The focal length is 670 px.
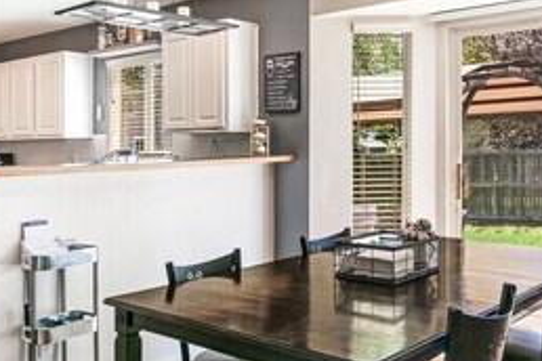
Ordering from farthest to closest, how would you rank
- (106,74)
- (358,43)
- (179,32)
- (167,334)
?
(106,74), (358,43), (179,32), (167,334)

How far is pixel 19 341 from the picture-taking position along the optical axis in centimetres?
327

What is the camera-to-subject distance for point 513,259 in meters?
3.13

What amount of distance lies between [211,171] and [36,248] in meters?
1.34

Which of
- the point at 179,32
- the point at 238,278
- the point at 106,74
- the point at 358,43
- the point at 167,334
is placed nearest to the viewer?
the point at 167,334

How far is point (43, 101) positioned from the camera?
6360mm

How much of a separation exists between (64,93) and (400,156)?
10.7ft

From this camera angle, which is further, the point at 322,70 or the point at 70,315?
the point at 322,70

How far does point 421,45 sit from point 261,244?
1.76 metres

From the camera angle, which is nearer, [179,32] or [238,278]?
[238,278]

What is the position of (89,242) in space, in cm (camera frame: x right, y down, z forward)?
(-98, 32, 355)

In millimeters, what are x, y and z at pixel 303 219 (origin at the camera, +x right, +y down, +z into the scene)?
(214, 258, 4637)

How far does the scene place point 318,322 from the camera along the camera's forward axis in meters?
2.11

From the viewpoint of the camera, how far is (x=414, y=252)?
109 inches

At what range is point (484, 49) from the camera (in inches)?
181

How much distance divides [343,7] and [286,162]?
1.13 metres

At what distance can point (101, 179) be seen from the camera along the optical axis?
357cm

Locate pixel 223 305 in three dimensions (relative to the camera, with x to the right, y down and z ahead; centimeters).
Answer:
(-17, 42, 231)

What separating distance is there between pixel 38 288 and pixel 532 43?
337 cm

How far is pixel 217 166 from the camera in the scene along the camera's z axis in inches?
166

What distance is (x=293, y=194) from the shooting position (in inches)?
185

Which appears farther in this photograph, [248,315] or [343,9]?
[343,9]

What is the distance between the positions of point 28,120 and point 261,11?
2.93m
